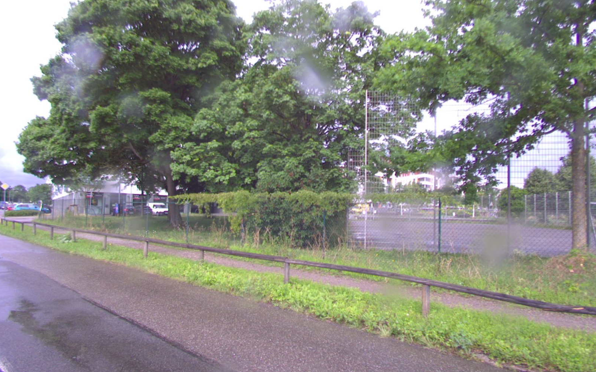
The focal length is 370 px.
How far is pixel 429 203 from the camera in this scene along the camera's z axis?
7.73m

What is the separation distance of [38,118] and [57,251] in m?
13.9

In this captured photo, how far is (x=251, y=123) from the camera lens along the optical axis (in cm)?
1441

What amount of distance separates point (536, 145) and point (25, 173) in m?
24.8

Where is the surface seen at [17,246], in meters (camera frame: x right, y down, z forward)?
(-9.94, 2.08, 12.97)

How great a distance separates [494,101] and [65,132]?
2088cm

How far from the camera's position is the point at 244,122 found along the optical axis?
15481mm

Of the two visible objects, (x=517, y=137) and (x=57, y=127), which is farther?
(x=57, y=127)

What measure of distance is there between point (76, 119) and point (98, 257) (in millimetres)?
10739

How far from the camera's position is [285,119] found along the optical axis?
49.6ft

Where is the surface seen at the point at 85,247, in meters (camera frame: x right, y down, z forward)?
(-6.76, 1.89, 11.70)

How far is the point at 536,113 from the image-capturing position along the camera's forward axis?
377 inches

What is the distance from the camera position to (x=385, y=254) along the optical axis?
44.0 feet

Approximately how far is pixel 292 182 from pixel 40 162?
1574cm

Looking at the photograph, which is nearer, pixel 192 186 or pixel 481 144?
pixel 481 144

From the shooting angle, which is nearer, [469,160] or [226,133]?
[469,160]

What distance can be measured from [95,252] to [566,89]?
13.3 m

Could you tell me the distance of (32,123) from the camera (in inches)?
863

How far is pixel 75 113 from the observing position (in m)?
17.6

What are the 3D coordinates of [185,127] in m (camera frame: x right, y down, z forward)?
(-5.10, -2.58, 16.88)

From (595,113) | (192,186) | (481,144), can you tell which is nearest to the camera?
(595,113)

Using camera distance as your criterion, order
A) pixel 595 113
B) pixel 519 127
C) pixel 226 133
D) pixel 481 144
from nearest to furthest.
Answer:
pixel 595 113 < pixel 481 144 < pixel 519 127 < pixel 226 133

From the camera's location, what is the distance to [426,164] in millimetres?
9603
